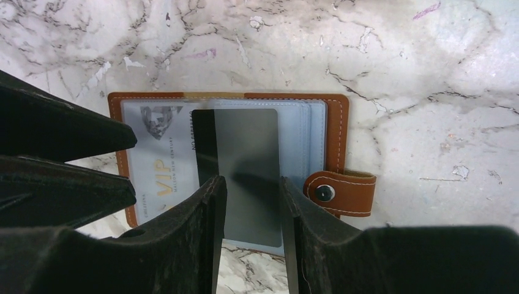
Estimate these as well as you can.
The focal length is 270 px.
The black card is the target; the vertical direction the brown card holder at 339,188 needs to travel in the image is up.
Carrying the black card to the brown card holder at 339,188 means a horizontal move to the right in the frame.
